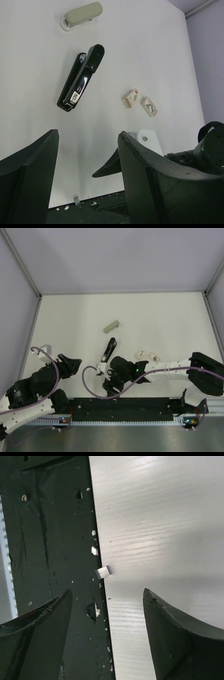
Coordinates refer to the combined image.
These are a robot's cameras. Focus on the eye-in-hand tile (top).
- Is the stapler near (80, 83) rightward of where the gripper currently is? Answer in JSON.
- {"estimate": false}
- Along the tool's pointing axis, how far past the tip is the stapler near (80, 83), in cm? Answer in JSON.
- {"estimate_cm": 19.2}
